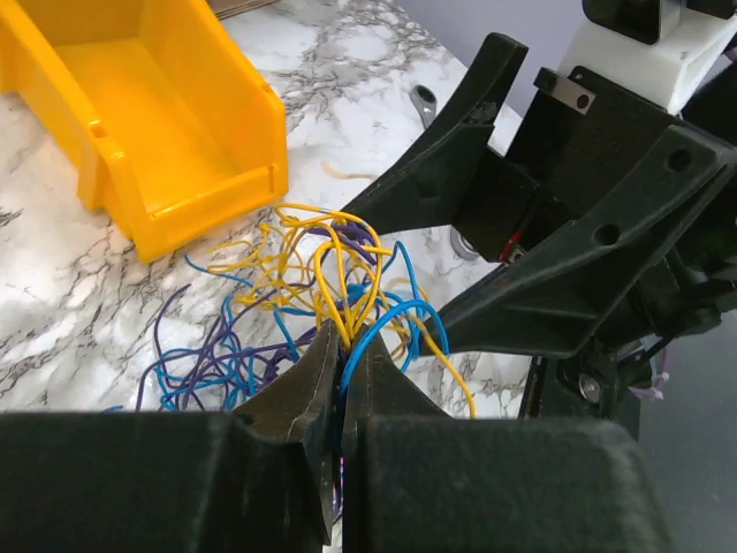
Which one is more in the foreground, pixel (716, 239) or pixel (145, 40)?
[A] pixel (145, 40) [B] pixel (716, 239)

[B] pixel (716, 239)

pixel (149, 27) or pixel (450, 22) nearer to camera
[A] pixel (450, 22) [B] pixel (149, 27)

[B] pixel (149, 27)

Say how far pixel (145, 40) is from pixel (716, 239).
[A] 187.9 cm [B] 88.4 cm [C] 41.6 cm [D] 399.3 cm

[C] 41.6 cm

How far does pixel (267, 78) sit from pixel (450, 22)?
[A] 69.8 cm [B] 34.4 cm

[B] 34.4 cm

Now find how far pixel (648, 430) is from pixel (149, 27).
[A] 38.6 cm [B] 58.6 cm [C] 25.4 cm

[B] 58.6 cm

Which is further into the scene, pixel (267, 78) or pixel (479, 54)?
[A] pixel (267, 78) [B] pixel (479, 54)

[A] pixel (267, 78)

81 cm: is pixel (648, 430) farther than that from the camera?
[A] No [B] Yes

[A] No

